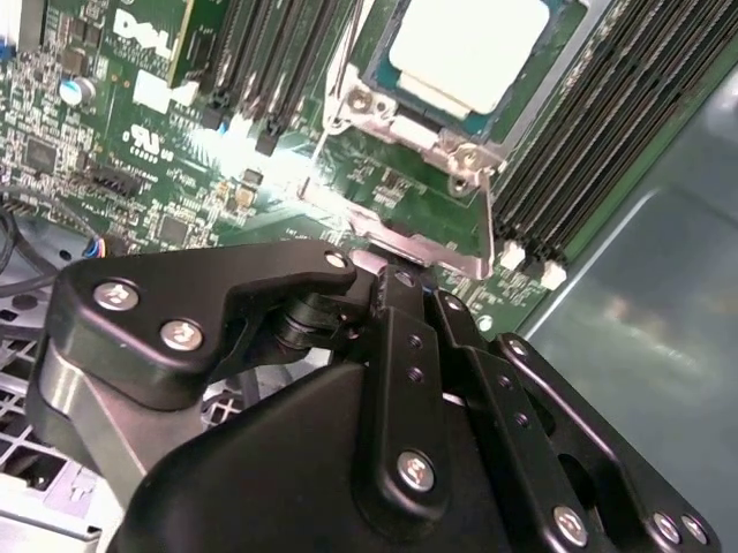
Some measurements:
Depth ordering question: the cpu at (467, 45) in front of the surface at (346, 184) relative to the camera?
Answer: yes
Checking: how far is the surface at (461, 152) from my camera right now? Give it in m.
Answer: 0.173 m
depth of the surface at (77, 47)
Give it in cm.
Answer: 16.6 cm
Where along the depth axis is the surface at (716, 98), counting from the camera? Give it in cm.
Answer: 16.5 cm
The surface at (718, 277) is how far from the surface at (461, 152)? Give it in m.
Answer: 0.092 m
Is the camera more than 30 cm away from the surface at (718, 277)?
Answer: no
